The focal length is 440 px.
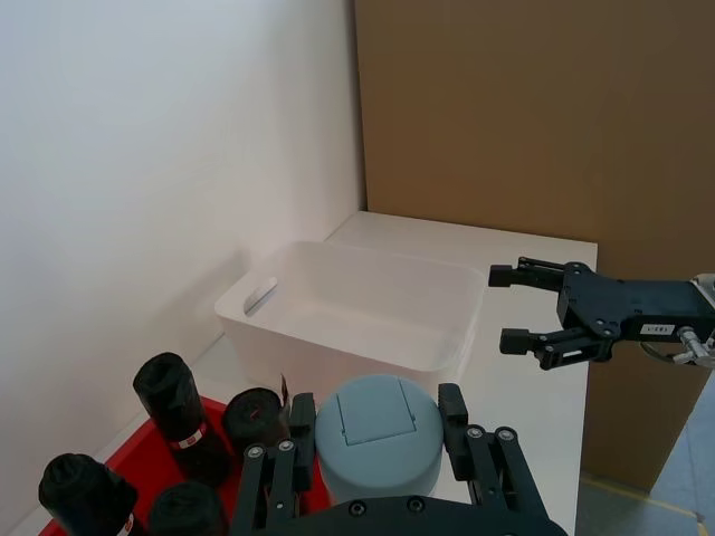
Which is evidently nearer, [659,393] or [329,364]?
[329,364]

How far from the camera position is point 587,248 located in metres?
0.788

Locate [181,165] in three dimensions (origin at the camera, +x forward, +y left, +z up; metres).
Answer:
(0.544, 0.221, 0.119)

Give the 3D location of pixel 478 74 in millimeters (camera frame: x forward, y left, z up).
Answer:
(748, -203, 321)

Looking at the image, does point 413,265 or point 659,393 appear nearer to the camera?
point 413,265

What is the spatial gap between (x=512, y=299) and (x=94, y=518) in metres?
0.578

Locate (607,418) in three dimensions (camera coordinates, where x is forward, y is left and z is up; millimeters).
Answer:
(982, -557, -352)

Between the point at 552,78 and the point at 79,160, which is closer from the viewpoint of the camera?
the point at 79,160

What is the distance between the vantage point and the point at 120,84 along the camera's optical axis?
0.455 m

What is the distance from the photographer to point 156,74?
49.1 cm

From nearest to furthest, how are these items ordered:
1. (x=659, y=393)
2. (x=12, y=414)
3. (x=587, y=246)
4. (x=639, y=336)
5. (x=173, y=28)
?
(x=639, y=336)
(x=12, y=414)
(x=173, y=28)
(x=587, y=246)
(x=659, y=393)

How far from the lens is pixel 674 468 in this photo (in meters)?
1.113

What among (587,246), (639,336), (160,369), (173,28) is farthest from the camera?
(587,246)

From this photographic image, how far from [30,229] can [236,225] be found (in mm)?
278

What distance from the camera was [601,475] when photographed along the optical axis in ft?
3.508

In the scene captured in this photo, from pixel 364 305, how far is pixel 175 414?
341mm

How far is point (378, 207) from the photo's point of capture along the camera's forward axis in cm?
95.8

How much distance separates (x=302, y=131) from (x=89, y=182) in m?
0.386

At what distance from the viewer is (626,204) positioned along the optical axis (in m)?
0.747

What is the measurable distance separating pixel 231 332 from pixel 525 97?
0.599 metres

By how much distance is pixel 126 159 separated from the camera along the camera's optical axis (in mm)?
476

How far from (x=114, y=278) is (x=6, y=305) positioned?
0.106 meters

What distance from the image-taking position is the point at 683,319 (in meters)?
0.299
